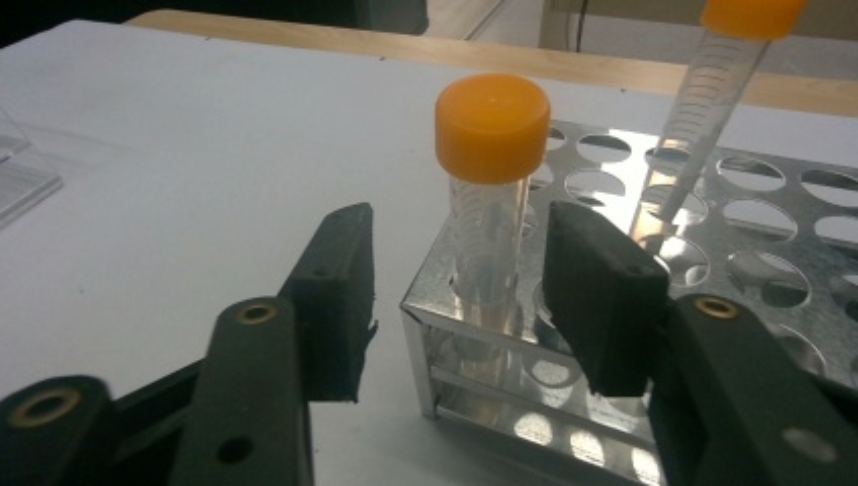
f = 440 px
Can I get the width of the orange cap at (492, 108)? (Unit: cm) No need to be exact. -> 2
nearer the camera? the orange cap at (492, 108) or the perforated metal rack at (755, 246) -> orange cap
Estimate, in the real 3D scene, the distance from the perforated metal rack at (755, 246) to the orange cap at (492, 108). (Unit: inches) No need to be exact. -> 4
